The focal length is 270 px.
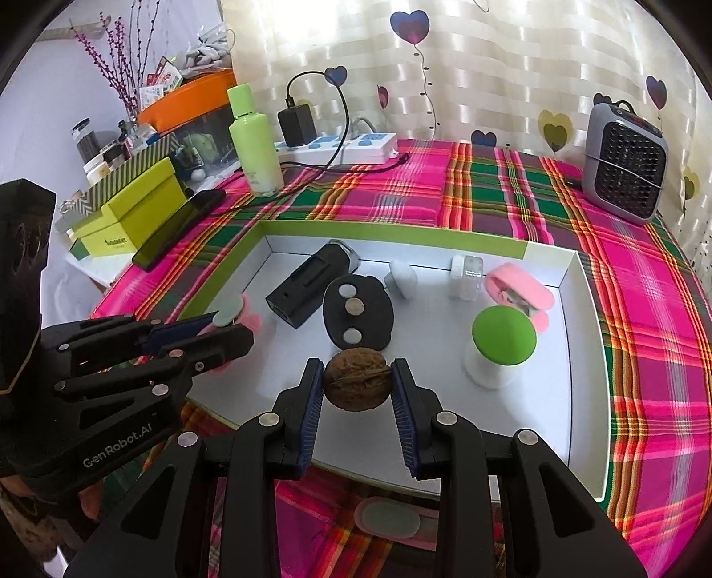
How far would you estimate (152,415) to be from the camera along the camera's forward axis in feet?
0.233

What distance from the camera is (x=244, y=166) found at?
0.299 meters

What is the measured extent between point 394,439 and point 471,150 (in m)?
0.403

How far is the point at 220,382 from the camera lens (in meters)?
0.158

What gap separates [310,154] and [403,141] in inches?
6.20

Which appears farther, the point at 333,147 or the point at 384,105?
the point at 384,105

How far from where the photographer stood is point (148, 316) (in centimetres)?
21.7

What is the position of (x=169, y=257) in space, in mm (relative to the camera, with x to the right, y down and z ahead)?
(-227, -51, 279)

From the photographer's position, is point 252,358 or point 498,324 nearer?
point 498,324

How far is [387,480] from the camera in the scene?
10.8 centimetres

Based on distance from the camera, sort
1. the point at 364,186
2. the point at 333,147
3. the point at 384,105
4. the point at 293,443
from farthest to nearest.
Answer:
the point at 384,105 > the point at 333,147 > the point at 364,186 > the point at 293,443

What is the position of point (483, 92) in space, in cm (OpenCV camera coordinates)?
(20.7, -33.0, 30.8)

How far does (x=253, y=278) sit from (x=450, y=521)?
0.214m

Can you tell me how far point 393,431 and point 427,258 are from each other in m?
0.114

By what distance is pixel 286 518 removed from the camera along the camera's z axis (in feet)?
0.327

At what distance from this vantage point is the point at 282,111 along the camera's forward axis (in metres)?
0.346

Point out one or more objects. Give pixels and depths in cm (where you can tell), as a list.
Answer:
- black battery pack (306, 284): 17.4 cm
- brown walnut (357, 383): 10.8 cm
- clip (228, 314): 14.4 cm
- green-capped white pot (500, 346): 11.1 cm
- grey heater (625, 164)
- pink case (518, 289): 13.8 cm

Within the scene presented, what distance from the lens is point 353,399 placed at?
109 mm
